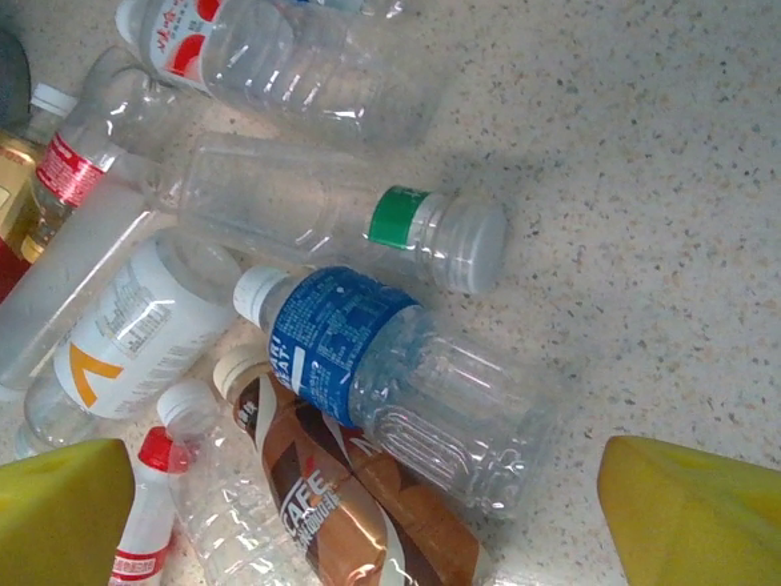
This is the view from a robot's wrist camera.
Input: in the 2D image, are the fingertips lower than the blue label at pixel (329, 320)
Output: Yes.
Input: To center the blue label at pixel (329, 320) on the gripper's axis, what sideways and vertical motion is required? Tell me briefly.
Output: Move the gripper 1 cm left and 4 cm down.
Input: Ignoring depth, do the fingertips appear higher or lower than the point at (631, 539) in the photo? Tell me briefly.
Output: The fingertips are higher in the photo.
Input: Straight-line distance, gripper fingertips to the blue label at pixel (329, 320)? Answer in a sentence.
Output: Measured at the fingertips, my distance to the blue label at pixel (329, 320) is 12 cm.
